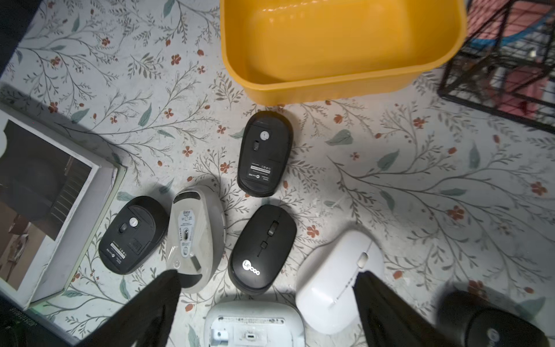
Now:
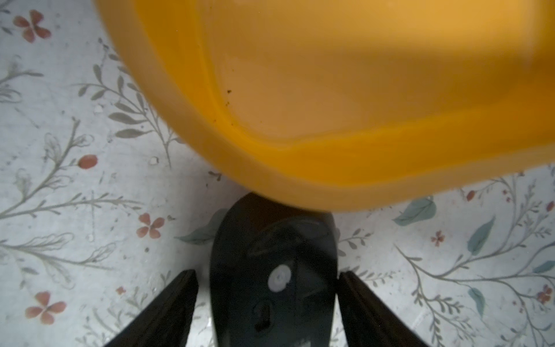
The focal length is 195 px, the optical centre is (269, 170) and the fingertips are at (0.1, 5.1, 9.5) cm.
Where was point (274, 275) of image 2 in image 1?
[263, 133]
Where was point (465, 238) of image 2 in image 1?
[375, 159]
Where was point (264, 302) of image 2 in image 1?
[258, 141]
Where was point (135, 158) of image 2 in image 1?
[220, 106]
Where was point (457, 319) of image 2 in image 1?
[371, 207]
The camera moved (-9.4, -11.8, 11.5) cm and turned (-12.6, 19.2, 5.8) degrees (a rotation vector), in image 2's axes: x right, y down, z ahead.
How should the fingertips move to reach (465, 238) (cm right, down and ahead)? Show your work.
In image 1: (375, 159)
Lens distortion: small
With the camera's turn undone = (375, 159) rotated by (12.6, -19.2, -5.8) degrees = (300, 111)
Shift in x = 300 - 465 = -165 px
Pixels from centre = 300 - 269 = 31 px
Depth = (focal length * move right - pixels from centre * move ahead) / shift = (195 * (-9.4) - 31 * 11.5) / (-165) = (-1833 - 356.5) / (-165) = -2189.5 / (-165) = 13.3 cm
Right of the camera ≈ 13.5 cm
Down from the camera ≈ 4.4 cm
From the fingertips = (right, down, depth) - fingertips = (13.5, 4.4, 13.3) - (0.1, 5.1, 9.5) = (13.4, -0.7, 3.8) cm
Is that point where the fingertips would close? no
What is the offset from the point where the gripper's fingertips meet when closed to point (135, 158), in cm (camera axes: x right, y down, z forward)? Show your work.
In image 1: (220, 106)
Lens distortion: small, but non-square pixels can throw off triangulation
Depth ≈ 9.2 cm
Right of the camera = (x - centre x) * depth / focal length = (135 - 269) * 9.2 / 195 = -6.3 cm
Down from the camera = (y - centre y) * depth / focal length = (158 - 170) * 9.2 / 195 = -0.6 cm
From the fingertips = (right, down, depth) - fingertips = (-6.3, -0.6, 9.2) - (0.1, 5.1, 9.5) = (-6.4, -5.7, -0.3) cm
Is that point where the fingertips would close? no
